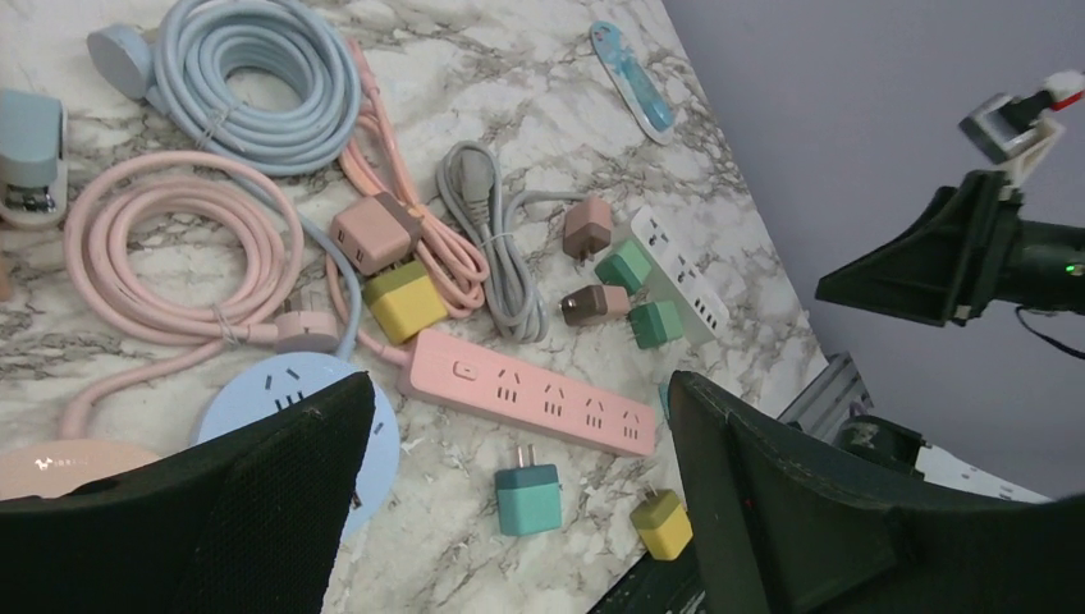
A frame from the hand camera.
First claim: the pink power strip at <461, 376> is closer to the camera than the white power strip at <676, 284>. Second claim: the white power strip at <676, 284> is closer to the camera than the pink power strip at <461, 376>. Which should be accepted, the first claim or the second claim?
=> The first claim.
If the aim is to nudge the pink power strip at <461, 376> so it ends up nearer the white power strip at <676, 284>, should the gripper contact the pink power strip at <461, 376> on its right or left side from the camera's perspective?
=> Left.
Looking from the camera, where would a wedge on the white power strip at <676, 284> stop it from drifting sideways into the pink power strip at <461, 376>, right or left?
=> Left.
